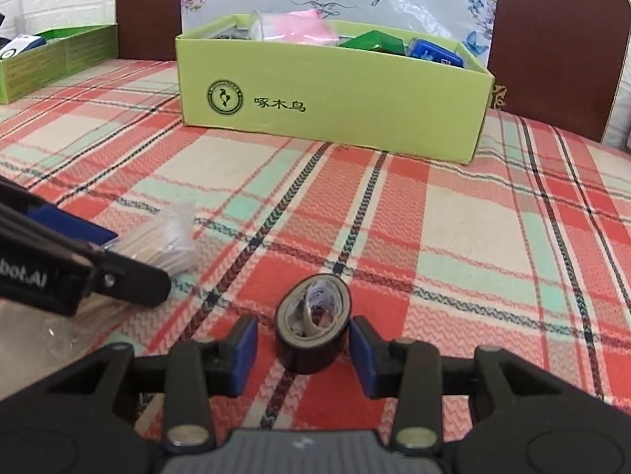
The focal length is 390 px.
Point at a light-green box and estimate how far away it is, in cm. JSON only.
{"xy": [401, 105], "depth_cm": 30.5}
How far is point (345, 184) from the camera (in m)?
0.28
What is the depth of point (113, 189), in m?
0.26
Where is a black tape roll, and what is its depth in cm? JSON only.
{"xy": [311, 318], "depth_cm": 14.3}
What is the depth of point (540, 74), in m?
0.43
